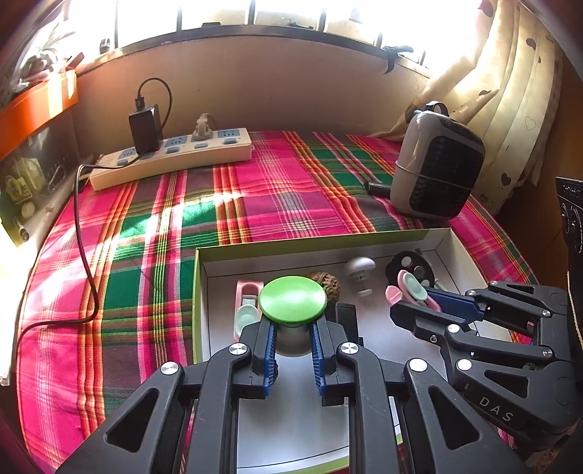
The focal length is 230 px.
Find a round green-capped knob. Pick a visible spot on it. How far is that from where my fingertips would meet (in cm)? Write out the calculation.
Where the fingertips would meet: at (291, 306), depth ≈ 13.1 cm
Round green-capped knob: at (288, 300), depth ≈ 10.6 cm
Forward = object depth - fingertip depth = 10.6 - 13.1 = -2.5 cm
Right of the fingertips ≈ -0.1 cm
Down from the fingertips ≈ -1.0 cm
Distance = sqrt(forward^2 + right^2 + down^2) = sqrt((-2.5)^2 + (-0.1)^2 + (-1.0)^2) = 2.7 cm
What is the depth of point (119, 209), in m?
0.213
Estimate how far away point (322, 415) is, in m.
0.112
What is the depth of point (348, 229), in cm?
22.6
